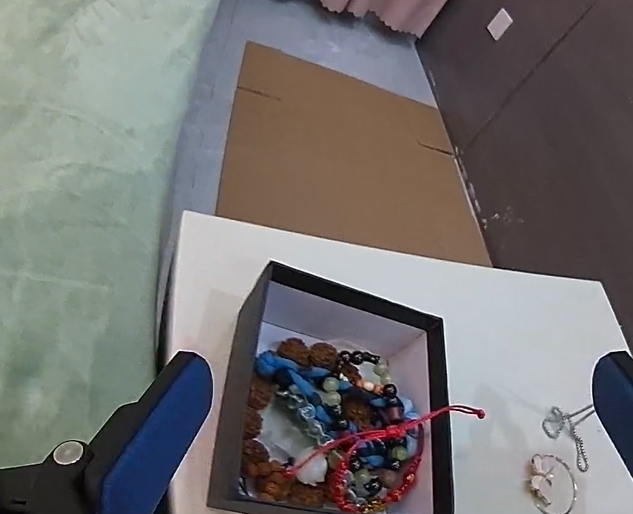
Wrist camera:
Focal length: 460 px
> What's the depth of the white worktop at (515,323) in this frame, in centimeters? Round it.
Somewhere near 37 centimeters.
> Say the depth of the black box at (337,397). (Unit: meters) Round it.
About 0.23 meters.
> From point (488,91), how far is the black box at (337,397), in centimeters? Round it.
roughly 126 centimeters
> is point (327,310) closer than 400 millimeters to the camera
Yep
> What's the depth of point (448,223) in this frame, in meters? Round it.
Approximately 1.14 meters.
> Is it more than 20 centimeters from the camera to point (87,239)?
Yep
